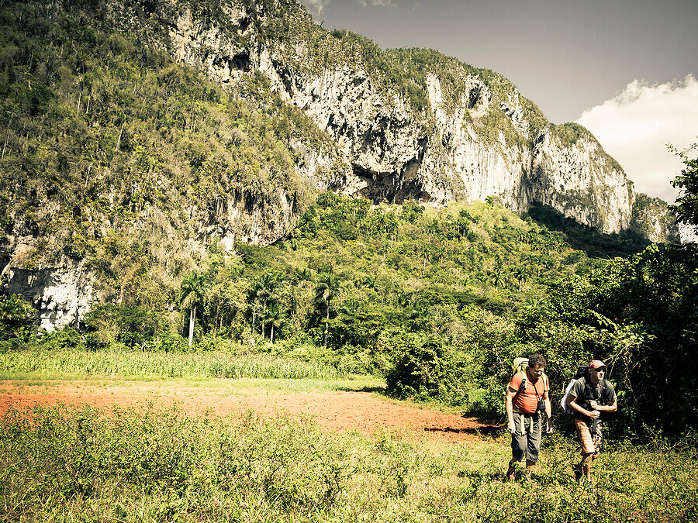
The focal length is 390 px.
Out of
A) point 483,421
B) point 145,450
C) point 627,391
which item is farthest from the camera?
point 483,421

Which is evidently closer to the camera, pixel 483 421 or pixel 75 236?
pixel 483 421

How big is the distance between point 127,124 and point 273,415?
6536 cm

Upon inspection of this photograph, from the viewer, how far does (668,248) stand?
27.5ft

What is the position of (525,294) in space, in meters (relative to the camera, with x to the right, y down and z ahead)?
(24.46, 4.54, 53.40)

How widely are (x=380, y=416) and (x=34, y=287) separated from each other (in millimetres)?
41773

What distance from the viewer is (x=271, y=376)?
25.9 m

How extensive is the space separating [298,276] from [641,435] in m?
45.0

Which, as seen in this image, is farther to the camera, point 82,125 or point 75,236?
point 82,125

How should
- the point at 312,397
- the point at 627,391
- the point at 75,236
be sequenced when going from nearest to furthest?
the point at 627,391 → the point at 312,397 → the point at 75,236

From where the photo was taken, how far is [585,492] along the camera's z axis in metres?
3.96

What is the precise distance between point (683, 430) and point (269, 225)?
235 feet

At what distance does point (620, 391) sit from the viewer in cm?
693

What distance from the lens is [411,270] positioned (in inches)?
2731

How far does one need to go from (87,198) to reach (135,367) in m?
32.0

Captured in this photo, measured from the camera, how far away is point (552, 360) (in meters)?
8.22

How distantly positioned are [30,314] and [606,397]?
4651 cm

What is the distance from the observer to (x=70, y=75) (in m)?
61.9

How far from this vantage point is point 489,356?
11.1m

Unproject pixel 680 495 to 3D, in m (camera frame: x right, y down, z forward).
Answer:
(3.25, 2.30, 3.68)

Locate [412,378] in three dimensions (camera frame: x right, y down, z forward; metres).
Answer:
(2.71, 4.99, 16.54)

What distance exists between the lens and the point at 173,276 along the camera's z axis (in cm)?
5049
